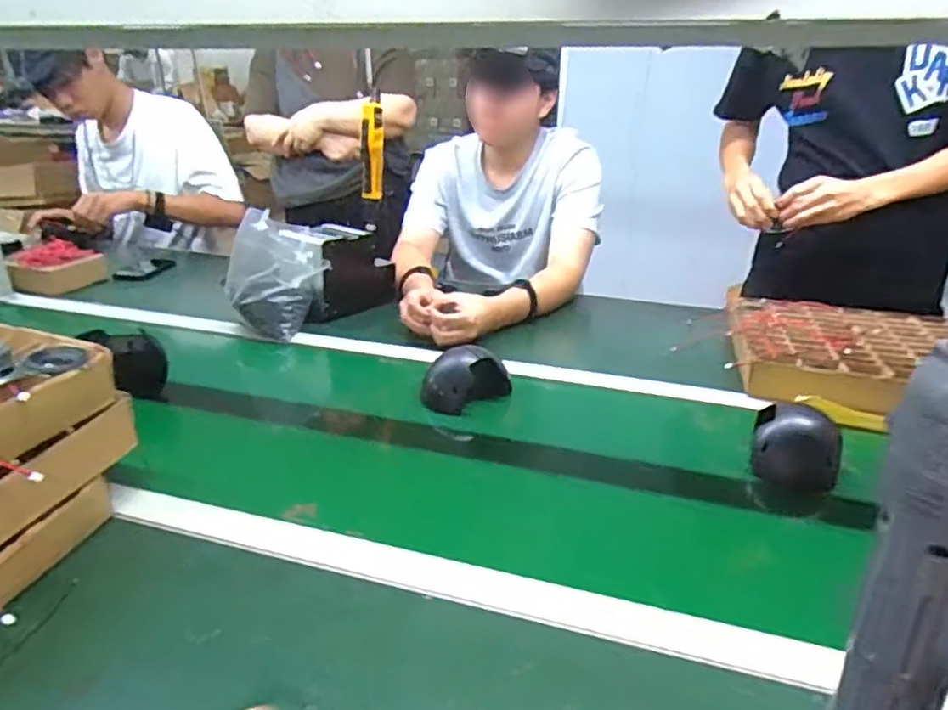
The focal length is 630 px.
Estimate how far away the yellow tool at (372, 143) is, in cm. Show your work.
Edges: (372, 97), (372, 202)
True span across the view ≈ 19.3 cm
Span in the image = 202 − 97 = 105 px
Distance = focal length × true span / span in the image = 630 × 19.3 / 105 = 115.8 cm
